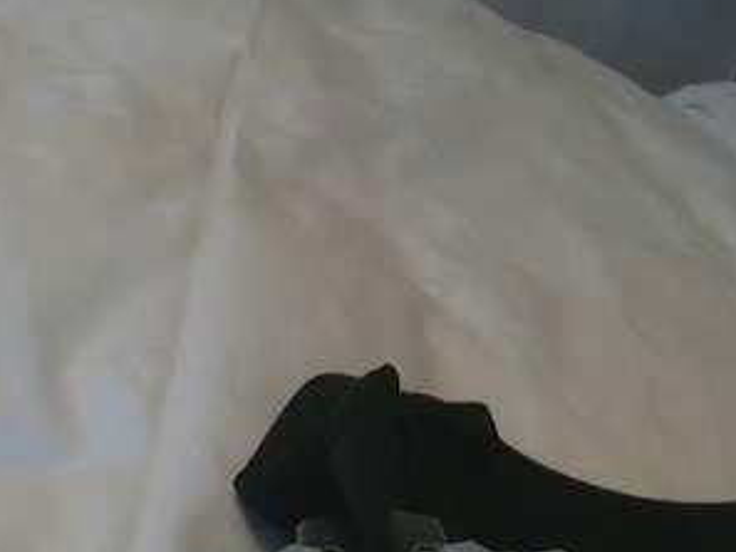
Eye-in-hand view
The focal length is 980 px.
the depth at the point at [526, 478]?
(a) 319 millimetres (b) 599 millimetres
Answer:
a
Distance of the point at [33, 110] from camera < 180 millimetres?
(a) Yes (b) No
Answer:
b
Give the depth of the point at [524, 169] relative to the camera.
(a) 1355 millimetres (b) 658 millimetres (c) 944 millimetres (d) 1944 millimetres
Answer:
b
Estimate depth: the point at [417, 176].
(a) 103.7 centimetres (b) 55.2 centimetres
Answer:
b
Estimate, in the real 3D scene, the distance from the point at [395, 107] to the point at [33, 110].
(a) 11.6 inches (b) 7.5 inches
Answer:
a
